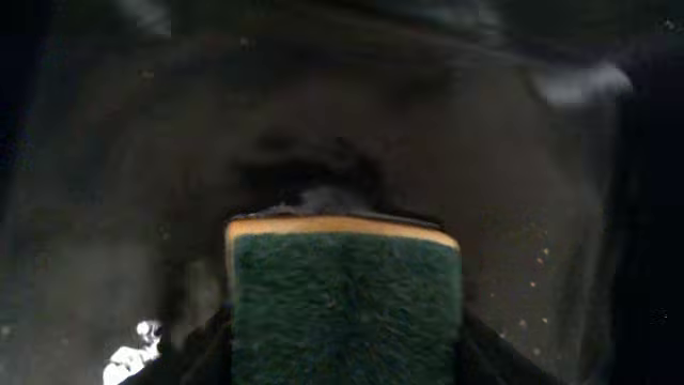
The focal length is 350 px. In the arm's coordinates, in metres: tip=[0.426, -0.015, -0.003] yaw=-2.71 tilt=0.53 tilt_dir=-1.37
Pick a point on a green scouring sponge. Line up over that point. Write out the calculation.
Green scouring sponge: pixel (347, 293)
Going straight down, the gripper lands at: (342, 316)
Offset right in the image ≈ 0.000 m
Offset up in the image ≈ 0.009 m
Image right, in the arm's axes = (cos(yaw), sin(yaw)) = (cos(-2.71), sin(-2.71)) = (-0.908, -0.418)
Image up, in the arm's axes = (-sin(yaw), cos(yaw)) = (0.418, -0.908)
Move = offset right × image right + offset up × image up = 0.000 × (-0.908, -0.418) + 0.009 × (0.418, -0.908) = (0.004, -0.008) m
Goal = tip + move = (0.426, -0.015) + (0.004, -0.008) = (0.430, -0.023) m
Distance to move = √(0.004² + (-0.008)²) = 0.009 m
Lined up before the move (within 0.02 m)? 0.009 < 0.02, so yes
